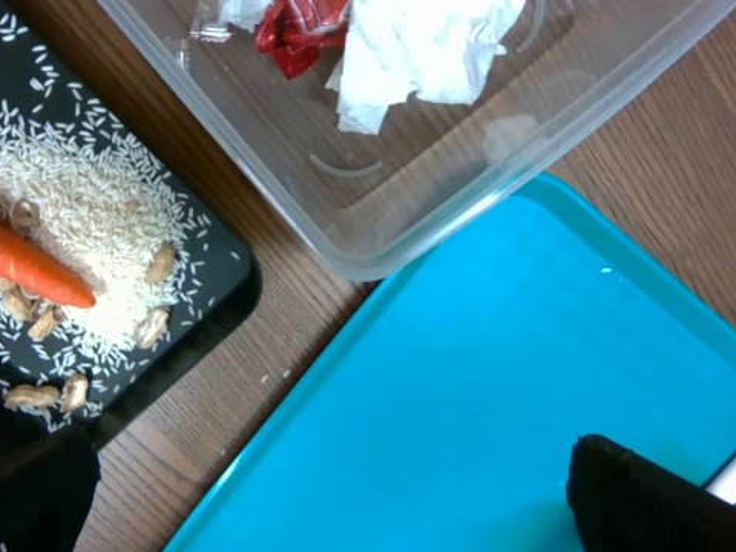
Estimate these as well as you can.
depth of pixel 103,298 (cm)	25.8
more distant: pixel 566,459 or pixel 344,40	pixel 566,459
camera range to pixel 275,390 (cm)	29.6
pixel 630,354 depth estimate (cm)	31.4
